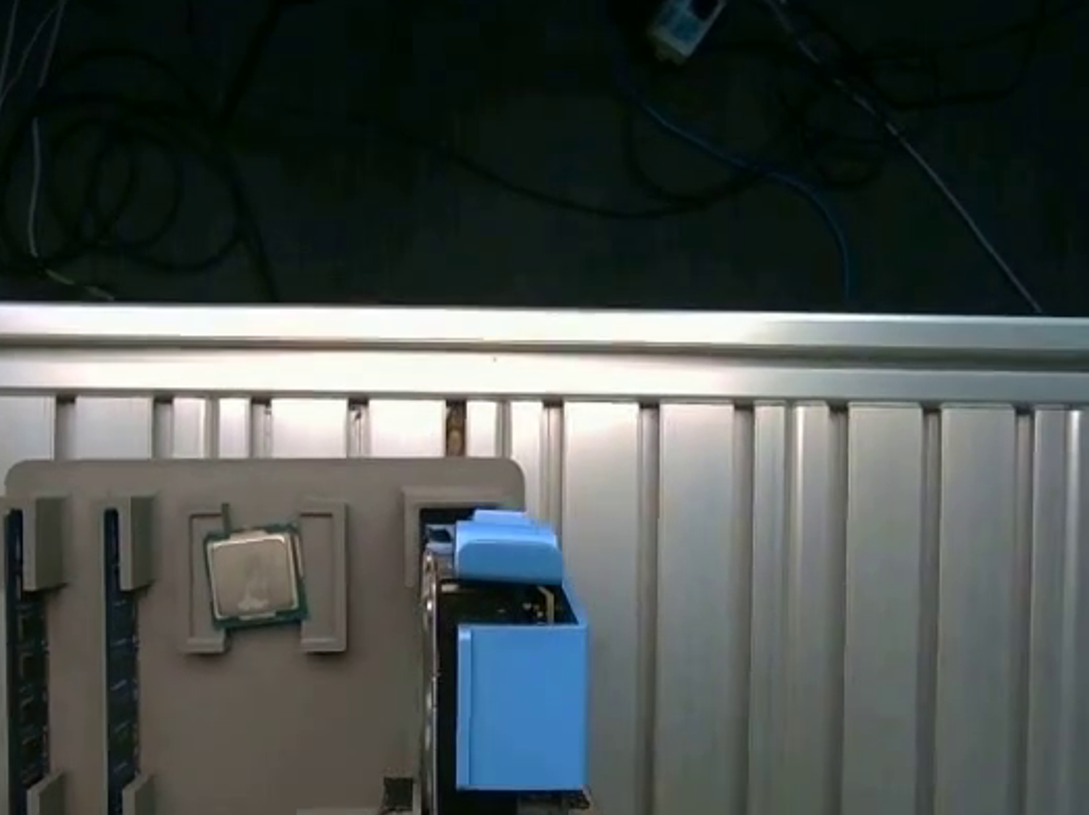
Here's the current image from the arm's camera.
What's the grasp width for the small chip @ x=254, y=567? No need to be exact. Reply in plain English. Width-wise, the small chip @ x=254, y=567 comes in at 3 cm.
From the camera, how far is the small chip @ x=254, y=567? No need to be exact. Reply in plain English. The camera sees the small chip @ x=254, y=567 at a depth of 32 cm.
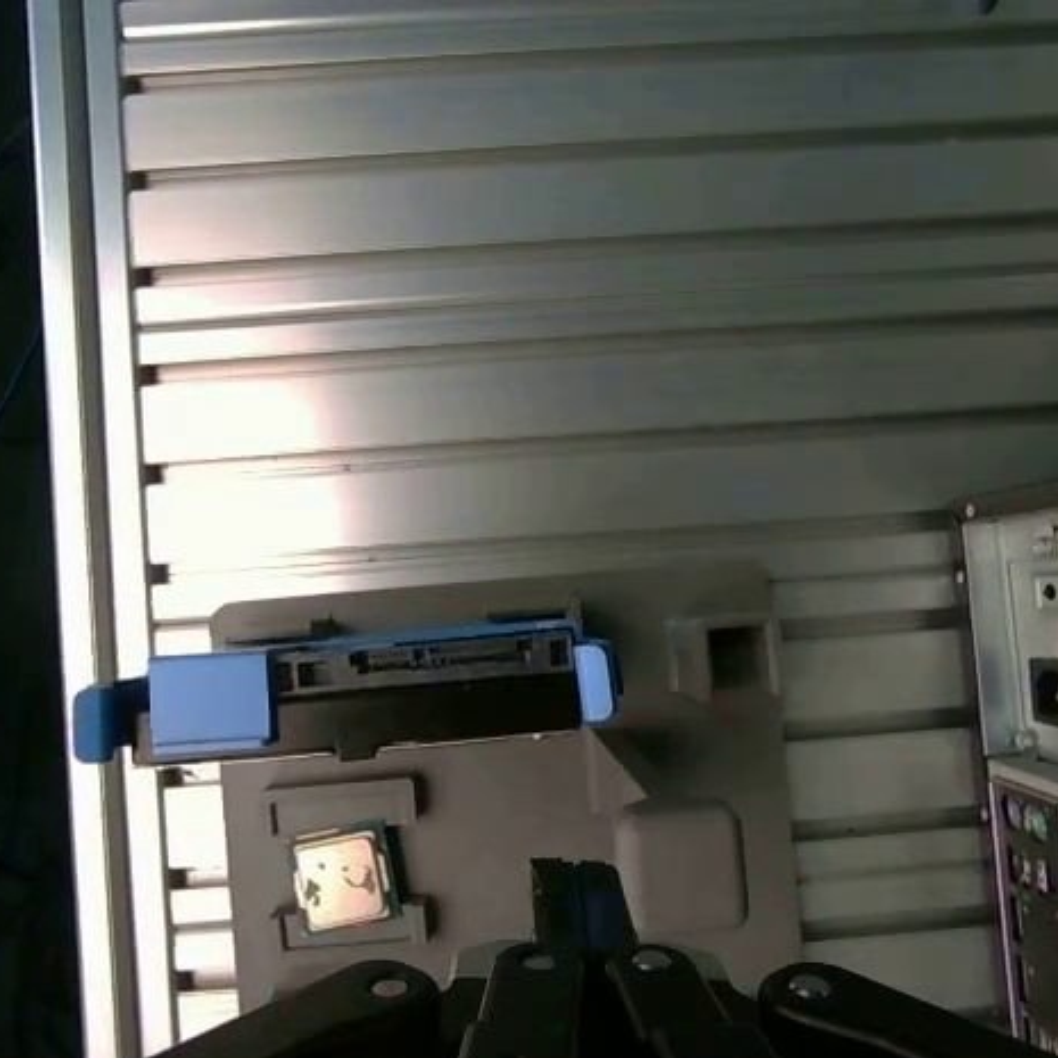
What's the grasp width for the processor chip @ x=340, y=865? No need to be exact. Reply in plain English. Width-wise, the processor chip @ x=340, y=865 comes in at 4 cm.
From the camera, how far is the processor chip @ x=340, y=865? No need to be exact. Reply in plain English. The camera sees the processor chip @ x=340, y=865 at a depth of 33 cm.
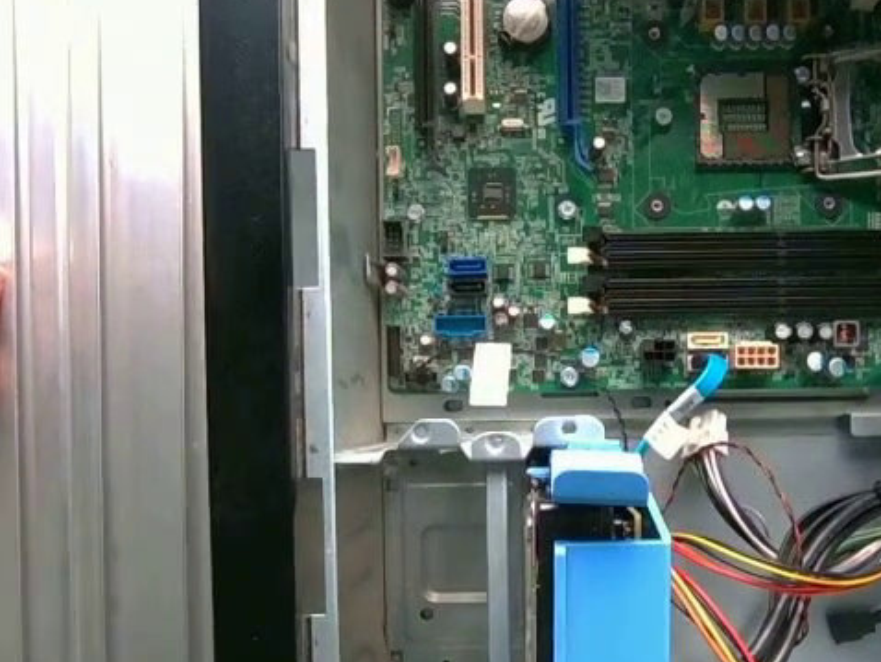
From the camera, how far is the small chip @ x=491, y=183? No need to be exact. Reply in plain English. The camera sees the small chip @ x=491, y=183 at a depth of 32 cm.
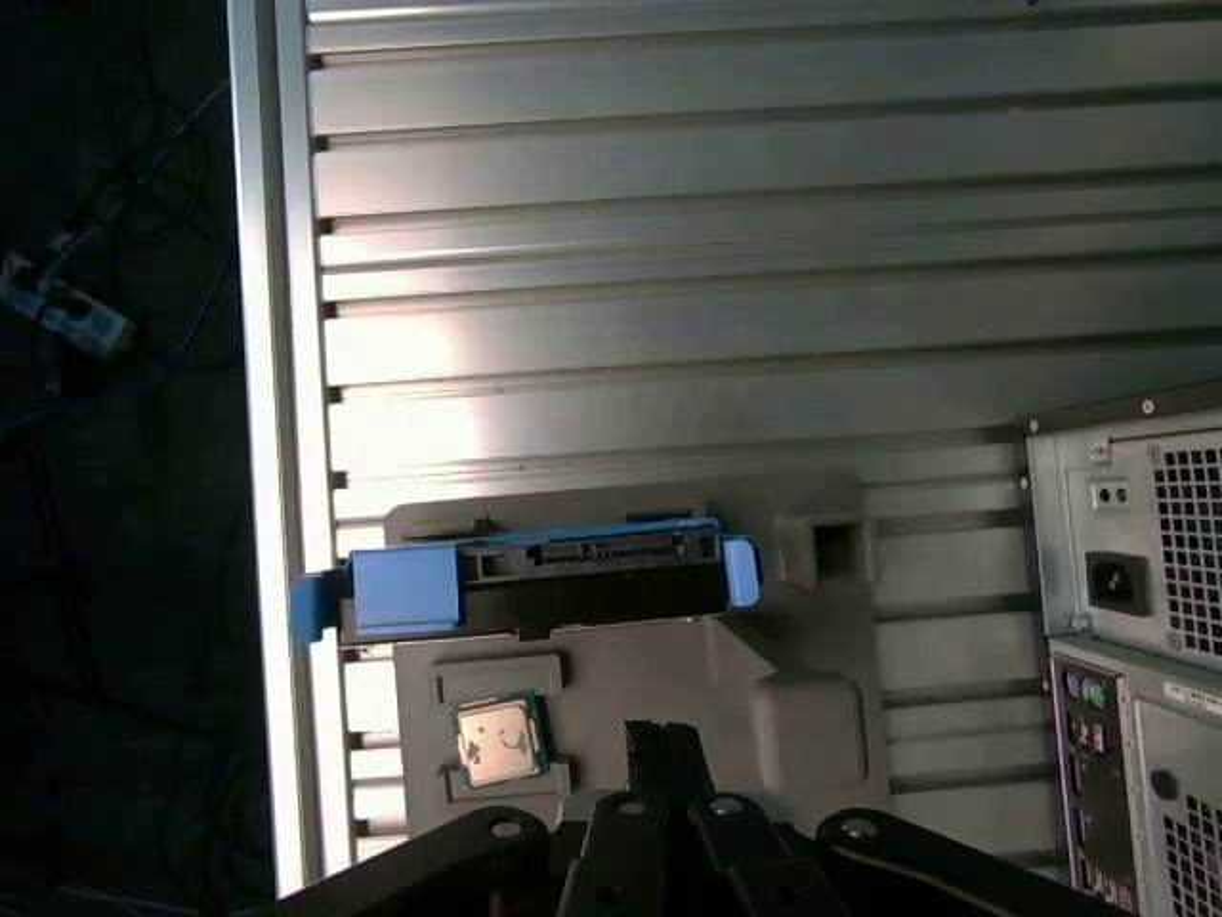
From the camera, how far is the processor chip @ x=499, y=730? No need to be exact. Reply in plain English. The camera sees the processor chip @ x=499, y=730 at a depth of 33 cm.
